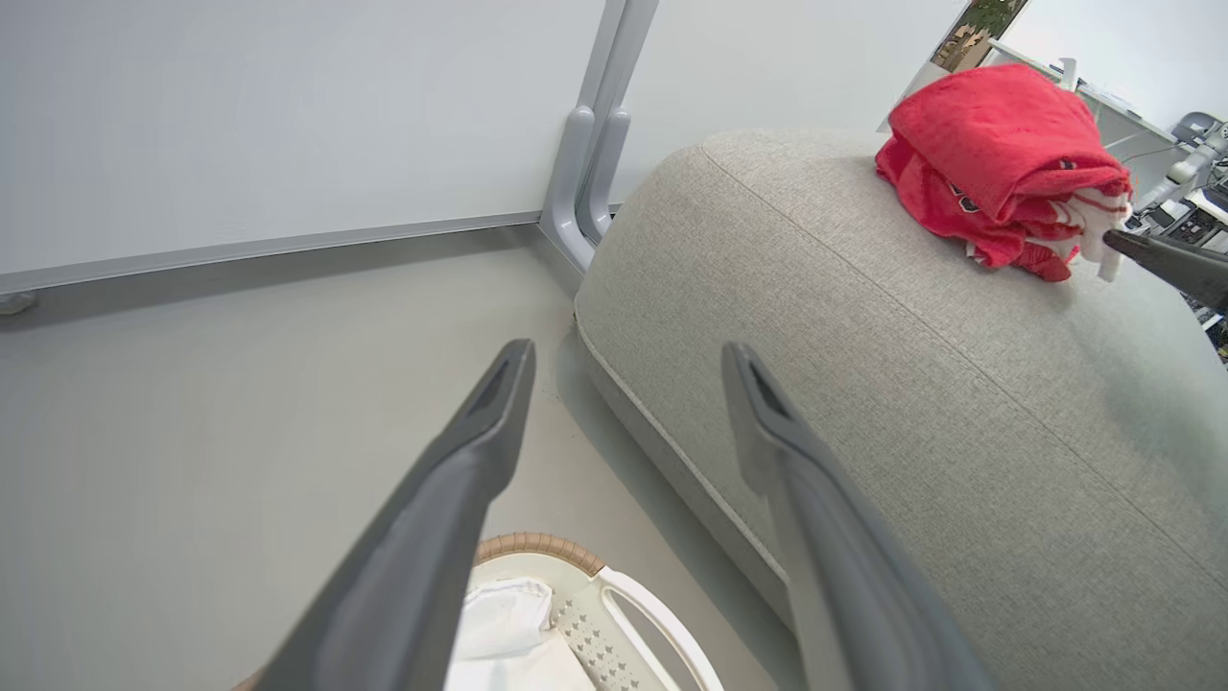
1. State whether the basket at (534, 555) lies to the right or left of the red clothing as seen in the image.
left
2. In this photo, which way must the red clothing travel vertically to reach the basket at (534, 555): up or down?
down
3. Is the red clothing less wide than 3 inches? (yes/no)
no
